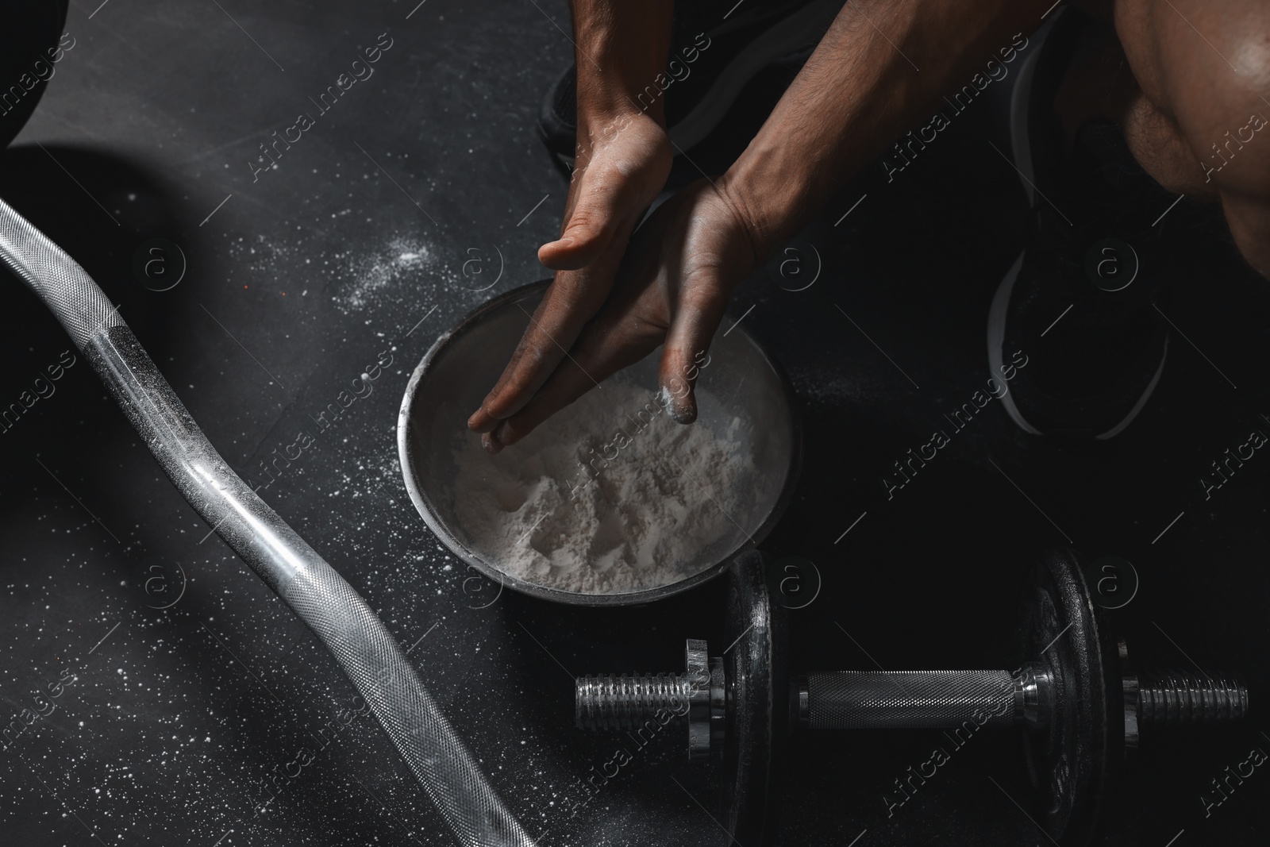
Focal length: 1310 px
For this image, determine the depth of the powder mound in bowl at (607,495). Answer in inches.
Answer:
~29 inches
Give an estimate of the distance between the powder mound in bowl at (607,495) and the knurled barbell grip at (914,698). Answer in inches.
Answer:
~8 inches
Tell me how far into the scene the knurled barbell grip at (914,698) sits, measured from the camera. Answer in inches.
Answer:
~26 inches
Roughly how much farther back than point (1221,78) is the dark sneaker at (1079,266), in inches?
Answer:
~7 inches
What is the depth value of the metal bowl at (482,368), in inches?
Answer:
~30 inches
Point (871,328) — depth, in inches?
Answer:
~34 inches
